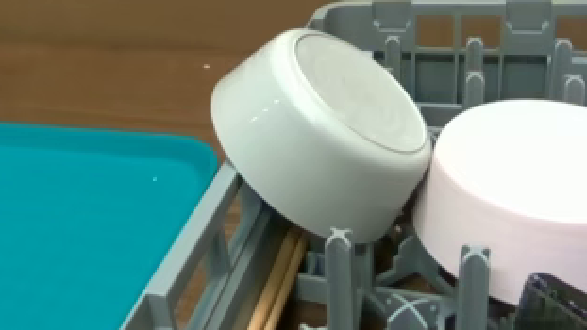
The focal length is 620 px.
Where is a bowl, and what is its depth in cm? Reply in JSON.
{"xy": [319, 123], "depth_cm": 26.7}
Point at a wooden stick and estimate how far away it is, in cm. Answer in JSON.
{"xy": [268, 293], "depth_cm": 30.3}
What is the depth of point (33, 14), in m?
0.791
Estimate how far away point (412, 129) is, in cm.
29.5
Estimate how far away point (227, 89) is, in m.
0.300
